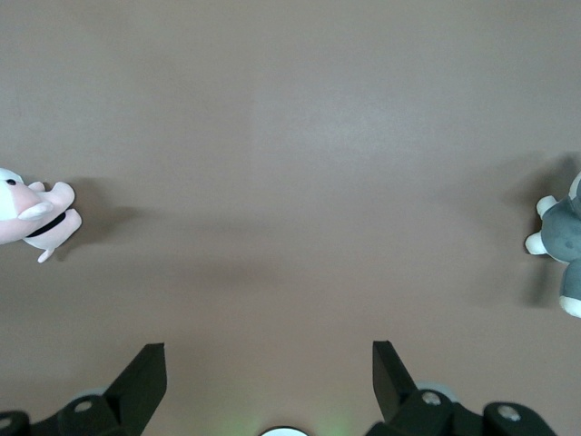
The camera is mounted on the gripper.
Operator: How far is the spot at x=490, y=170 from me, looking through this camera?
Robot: 64.1 cm.
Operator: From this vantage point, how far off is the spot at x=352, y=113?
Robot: 62.8 cm.
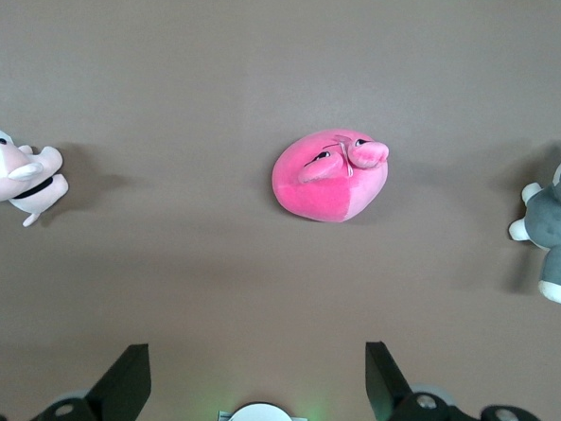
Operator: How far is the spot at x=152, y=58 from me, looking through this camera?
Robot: 65.1 cm.
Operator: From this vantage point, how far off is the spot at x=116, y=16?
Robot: 64.0 cm.
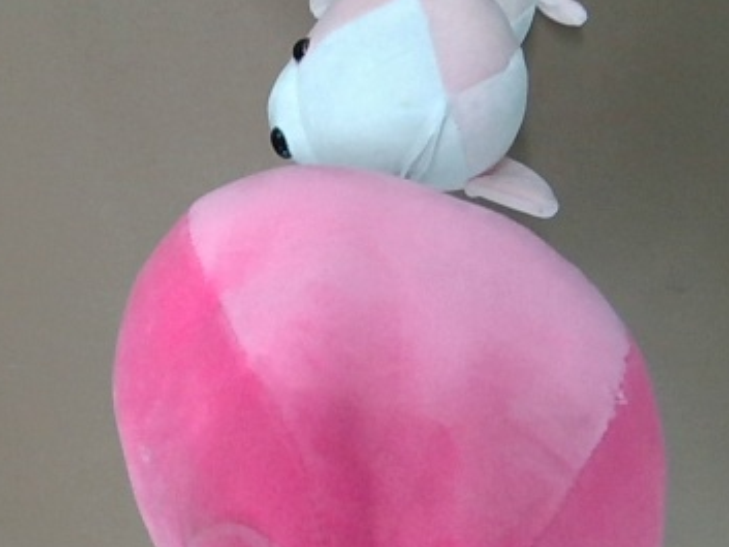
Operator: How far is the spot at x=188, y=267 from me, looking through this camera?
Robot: 19.0 cm.
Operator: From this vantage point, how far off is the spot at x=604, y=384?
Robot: 20.0 cm.
